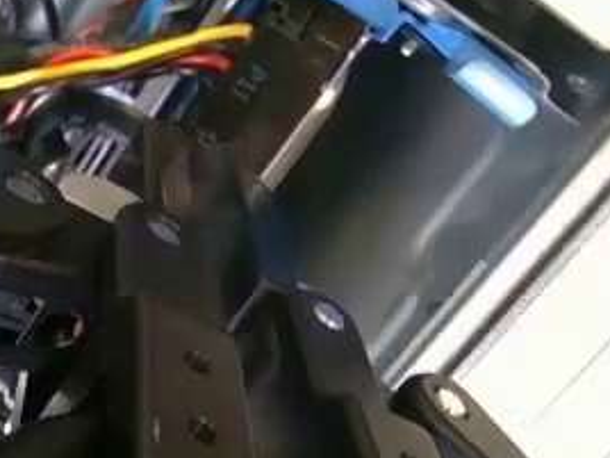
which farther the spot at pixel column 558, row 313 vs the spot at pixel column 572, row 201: the spot at pixel column 558, row 313
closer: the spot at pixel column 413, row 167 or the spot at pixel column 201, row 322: the spot at pixel column 201, row 322
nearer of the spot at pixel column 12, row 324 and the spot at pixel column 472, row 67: the spot at pixel column 12, row 324
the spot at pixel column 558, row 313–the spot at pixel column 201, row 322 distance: 0.312 m
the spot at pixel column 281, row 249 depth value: 0.135 m
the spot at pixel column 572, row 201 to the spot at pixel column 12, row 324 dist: 0.110 m
